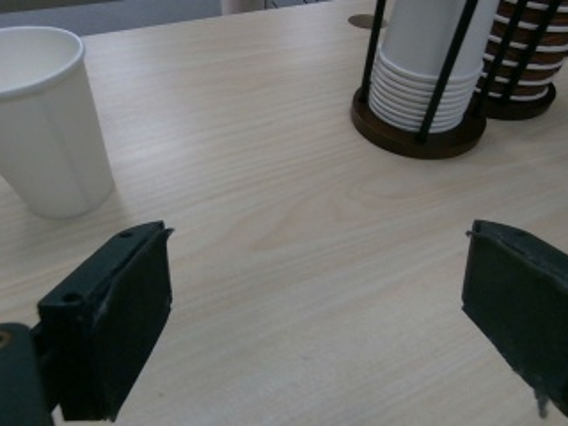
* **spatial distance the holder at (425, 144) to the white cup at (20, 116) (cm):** 24.8
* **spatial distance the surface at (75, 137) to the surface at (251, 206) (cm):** 10.6
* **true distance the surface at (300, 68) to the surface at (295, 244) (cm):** 22.5
